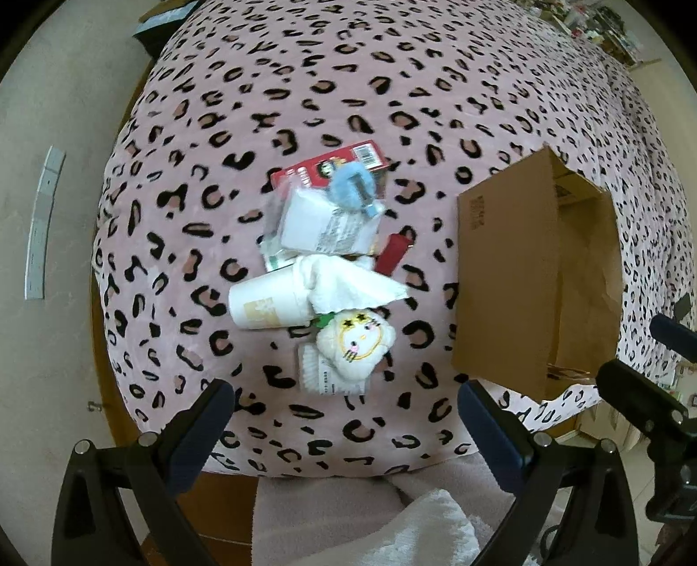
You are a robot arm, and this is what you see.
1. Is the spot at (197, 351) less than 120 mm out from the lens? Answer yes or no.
no
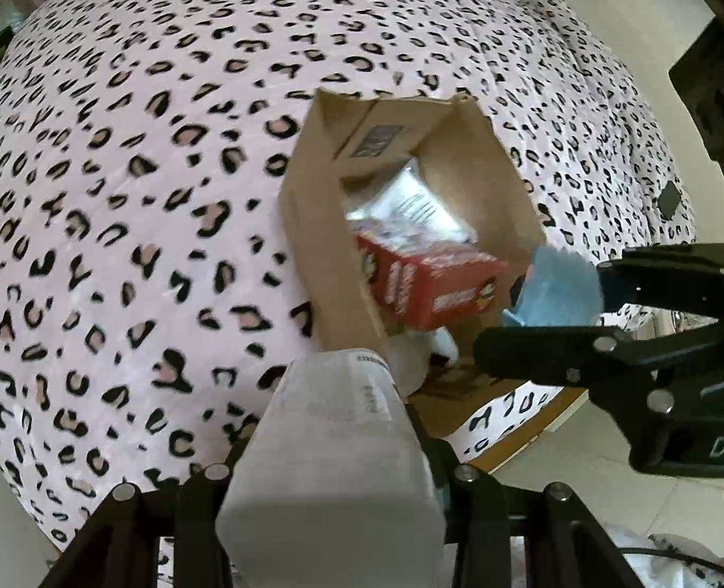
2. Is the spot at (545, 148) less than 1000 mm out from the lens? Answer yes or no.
yes
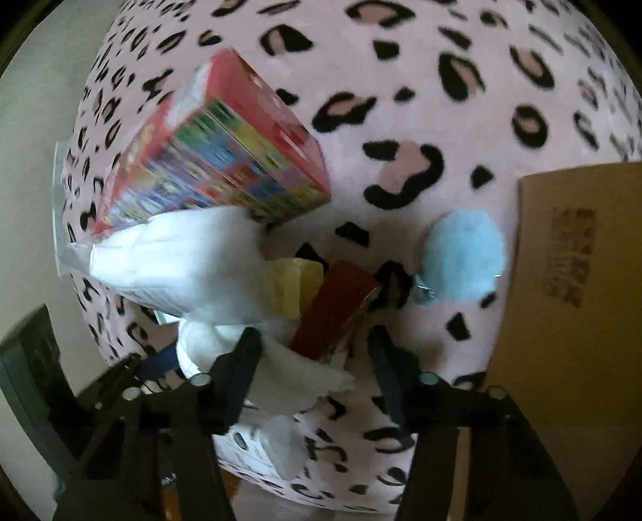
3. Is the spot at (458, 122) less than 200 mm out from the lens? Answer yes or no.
yes
